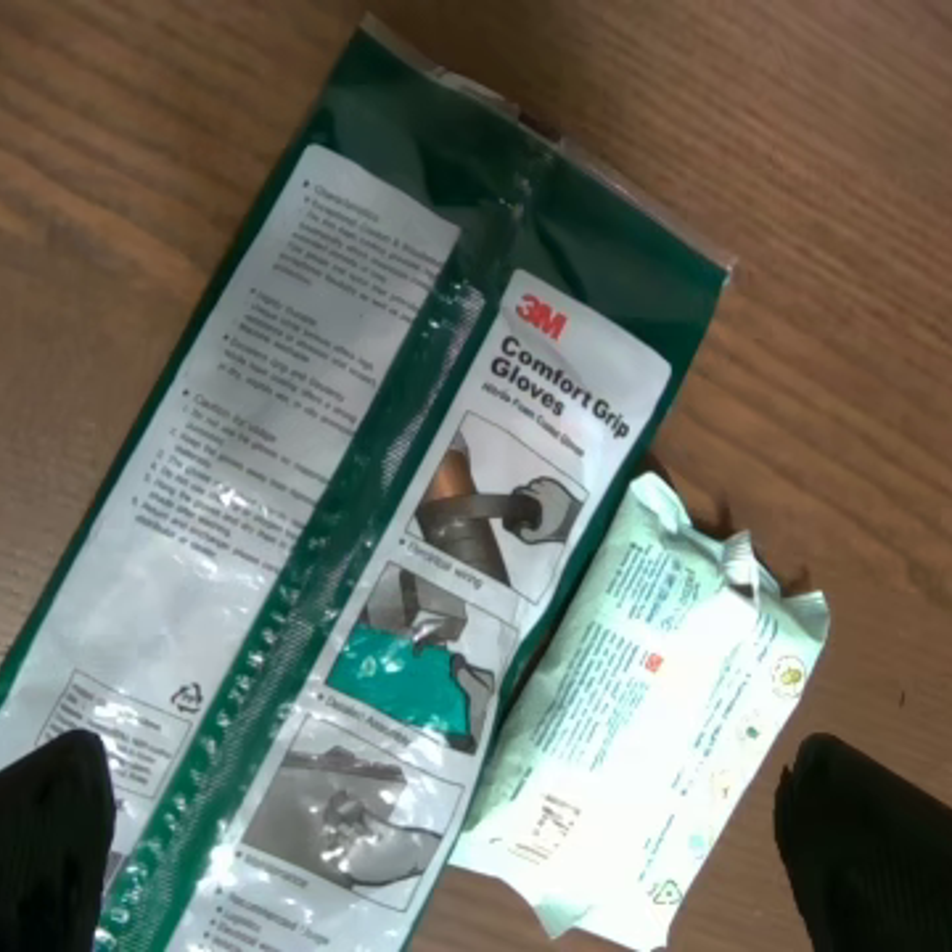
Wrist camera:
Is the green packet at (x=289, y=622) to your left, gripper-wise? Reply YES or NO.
YES.
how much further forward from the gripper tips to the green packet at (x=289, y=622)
12.4 cm.
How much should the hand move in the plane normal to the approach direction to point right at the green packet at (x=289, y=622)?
Left: 4.1 cm and down: 6.8 cm.
